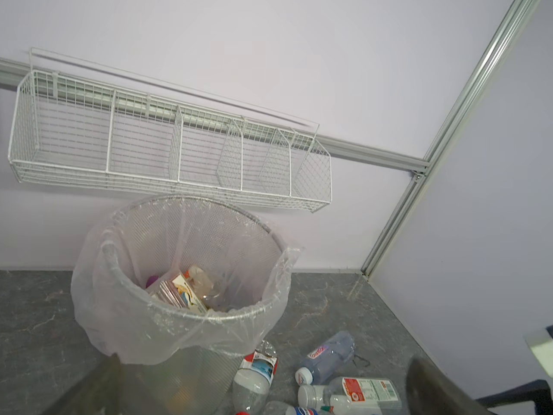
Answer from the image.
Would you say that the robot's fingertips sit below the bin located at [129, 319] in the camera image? yes
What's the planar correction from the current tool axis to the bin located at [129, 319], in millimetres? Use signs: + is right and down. (-128, 138)
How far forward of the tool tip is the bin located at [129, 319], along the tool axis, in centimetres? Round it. 16
